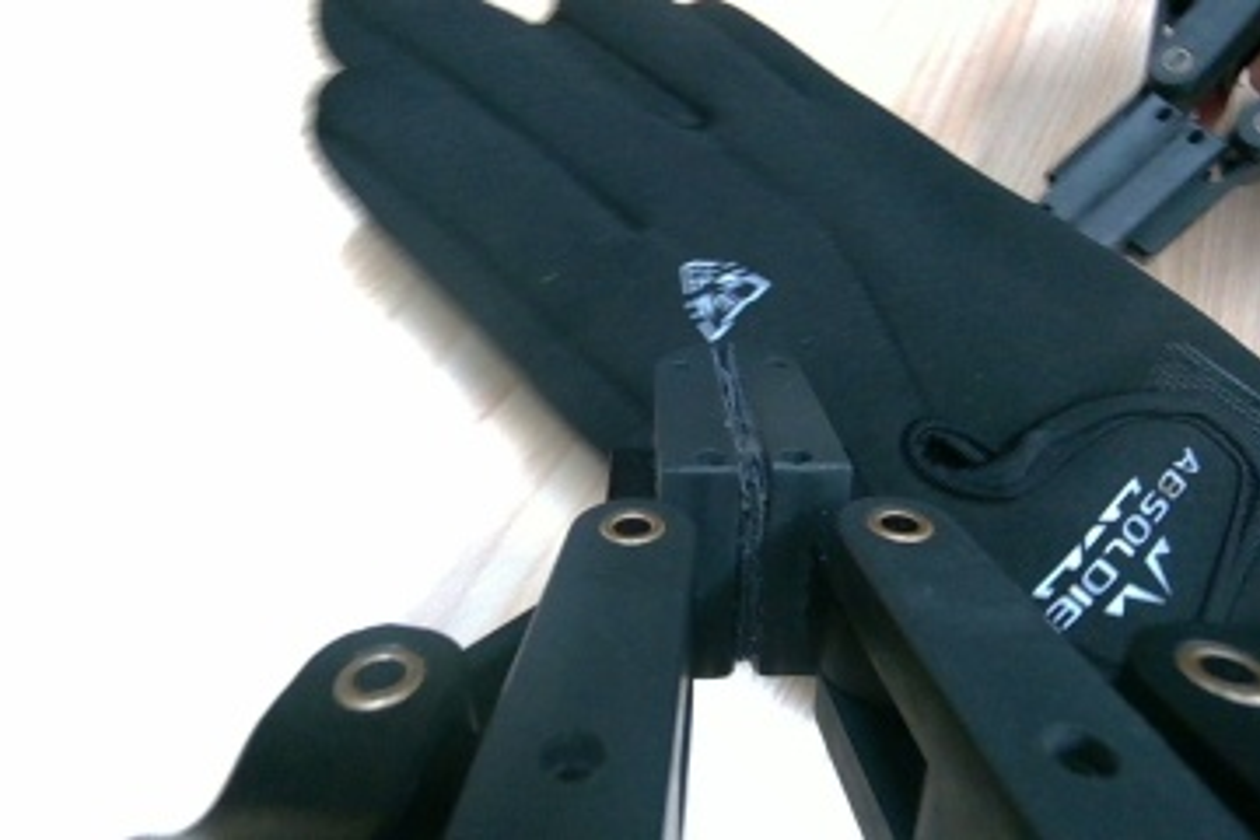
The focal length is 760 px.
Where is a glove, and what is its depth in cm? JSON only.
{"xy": [652, 194], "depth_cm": 12.6}
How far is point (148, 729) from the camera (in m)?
0.107
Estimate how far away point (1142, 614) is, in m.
0.107
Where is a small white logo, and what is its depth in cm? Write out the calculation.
Pixel: (722, 288)
Edges: (685, 262), (739, 312)
Span in the image = sqrt((739 - 685)**2 + (312 - 262)**2) = 74 px
True span ~ 1.2 cm
Depth = focal length * true span / span in the image = 760 * 1.2 / 74 = 12.3 cm
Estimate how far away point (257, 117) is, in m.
0.160
